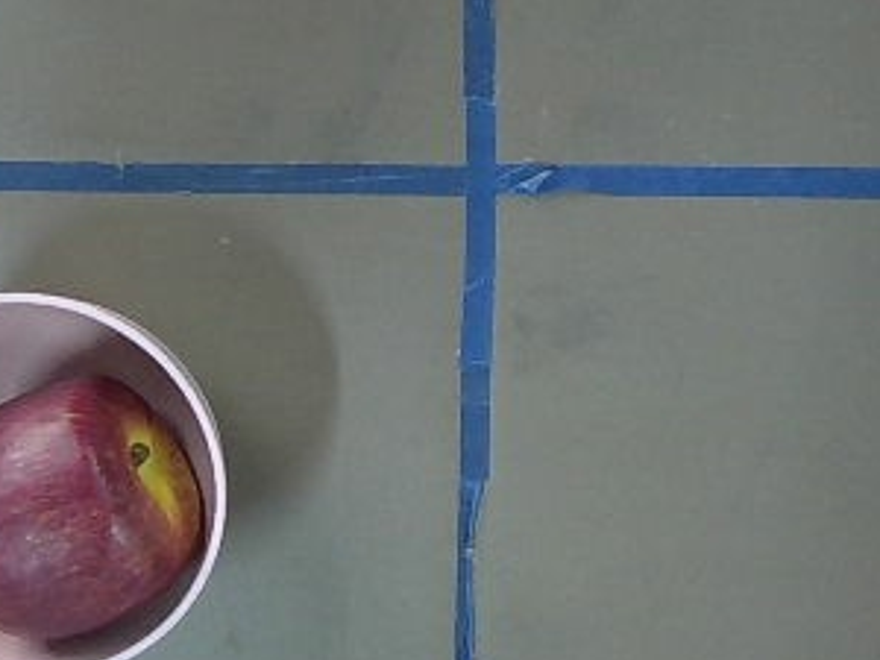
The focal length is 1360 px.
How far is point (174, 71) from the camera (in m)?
0.44
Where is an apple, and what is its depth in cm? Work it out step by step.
Location: (63, 500)
Opposite edges: (6, 402), (113, 617)
Size in pixels = sqrt((113 - 6)^2 + (617 - 402)^2) = 240 px
Real size: about 7.1 cm
Depth = focal length * real size / size in pixels = 1360 * 7.1 / 240 = 40.2 cm
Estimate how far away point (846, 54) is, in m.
0.43
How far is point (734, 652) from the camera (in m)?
0.47
